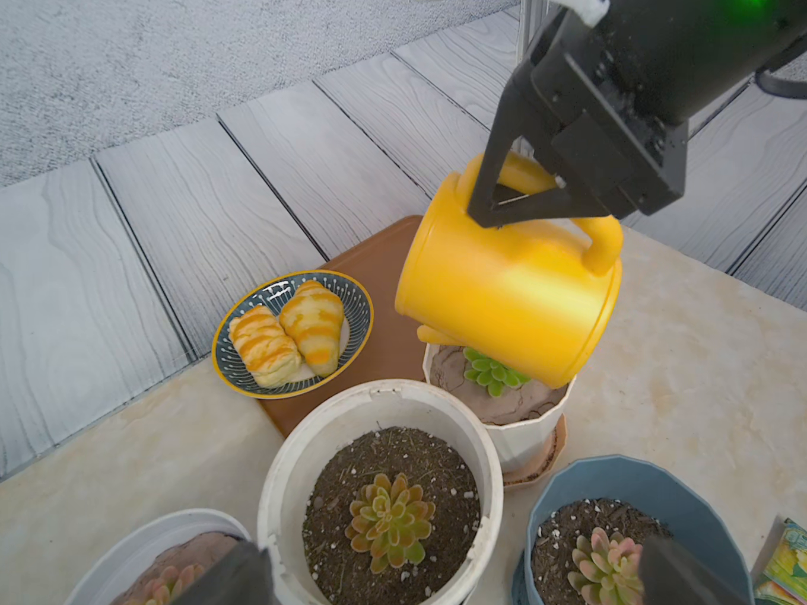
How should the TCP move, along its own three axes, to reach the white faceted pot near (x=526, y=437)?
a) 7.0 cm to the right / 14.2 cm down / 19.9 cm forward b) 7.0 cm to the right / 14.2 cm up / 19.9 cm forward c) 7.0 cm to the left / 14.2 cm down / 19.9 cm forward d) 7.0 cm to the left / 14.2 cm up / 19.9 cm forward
a) 7.0 cm to the right / 14.2 cm down / 19.9 cm forward
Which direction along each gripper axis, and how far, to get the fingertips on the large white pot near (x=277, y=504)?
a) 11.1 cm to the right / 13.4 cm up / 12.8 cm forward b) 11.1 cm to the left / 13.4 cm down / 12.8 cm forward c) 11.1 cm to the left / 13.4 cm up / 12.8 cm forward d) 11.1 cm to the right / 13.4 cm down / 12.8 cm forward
b) 11.1 cm to the left / 13.4 cm down / 12.8 cm forward
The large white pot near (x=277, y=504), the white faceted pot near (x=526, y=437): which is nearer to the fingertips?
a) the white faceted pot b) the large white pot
b) the large white pot
